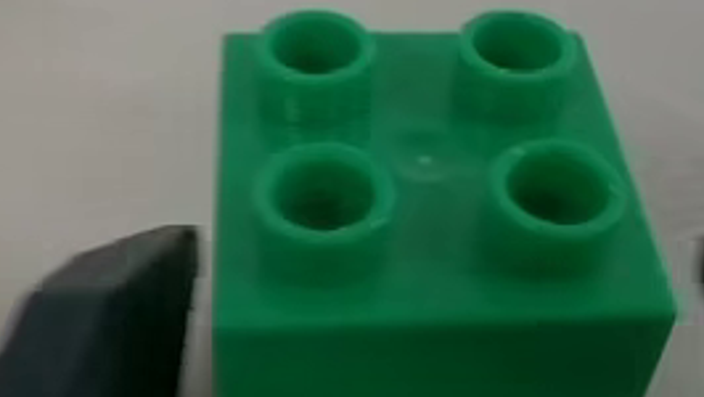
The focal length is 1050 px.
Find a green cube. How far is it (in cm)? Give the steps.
Position in the image: (448, 305)
Edge pixels: (215, 295), (670, 295)
Size in the image = 670 - 215 = 455 px
True size ≈ 3.3 cm
Depth = focal length × true size / size in the image = 1050 × 3.3 / 455 = 7.6 cm
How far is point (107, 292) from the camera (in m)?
0.080
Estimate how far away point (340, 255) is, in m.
0.075
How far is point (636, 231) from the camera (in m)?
0.083
